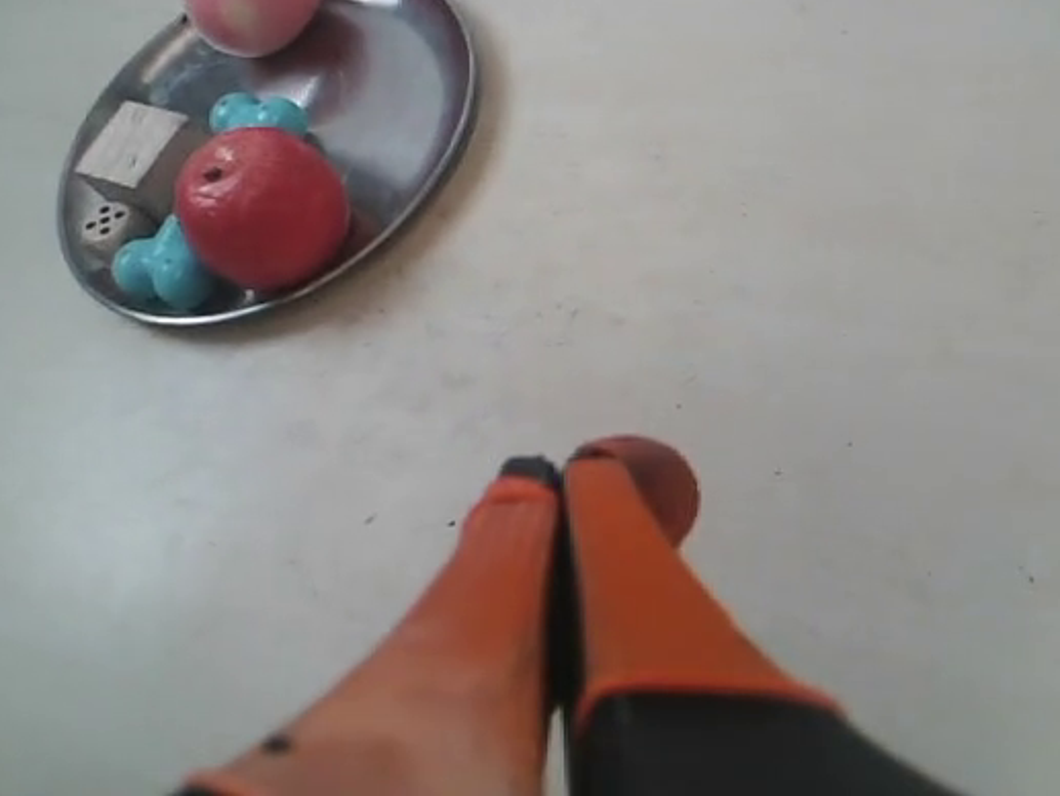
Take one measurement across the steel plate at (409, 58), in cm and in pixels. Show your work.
True span ≈ 26.1 cm
Edges: (58, 226), (478, 68)
Span in pixels = sqrt((478 - 58)^2 + (226 - 68)^2) = 449 px
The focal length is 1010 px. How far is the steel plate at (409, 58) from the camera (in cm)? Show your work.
Depth = focal length * true span / span in pixels = 1010 * 26.1 / 449 = 58.7 cm
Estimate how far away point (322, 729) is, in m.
0.065
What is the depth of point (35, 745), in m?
0.430
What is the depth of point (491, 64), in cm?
58.3
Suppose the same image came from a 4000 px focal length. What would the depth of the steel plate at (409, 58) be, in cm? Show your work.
Depth = focal length * true span / span in pixels = 4000 * 26.1 / 449 = 232.5 cm
